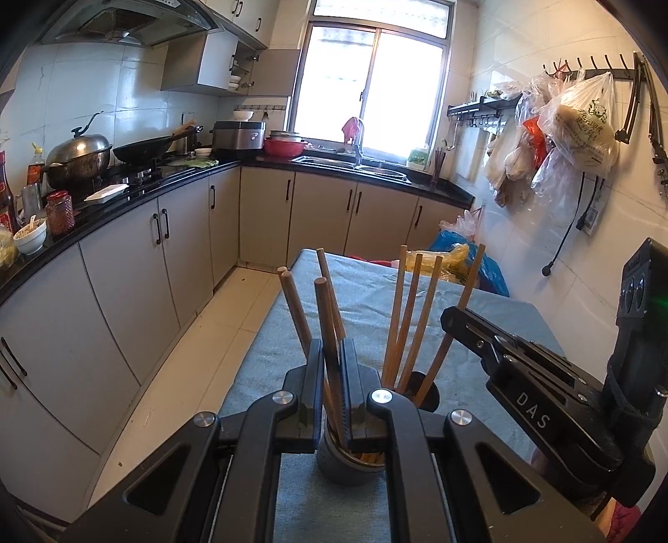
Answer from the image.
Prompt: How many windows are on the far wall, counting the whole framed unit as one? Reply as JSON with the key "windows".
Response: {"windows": 1}

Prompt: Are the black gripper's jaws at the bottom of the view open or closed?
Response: The gripper looks closed or nearly closed, with its two jaws close together.

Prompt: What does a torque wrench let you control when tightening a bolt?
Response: How much turning force is applied

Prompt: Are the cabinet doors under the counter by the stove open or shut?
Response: They are shut.

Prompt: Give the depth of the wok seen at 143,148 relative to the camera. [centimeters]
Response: about 77.9 cm

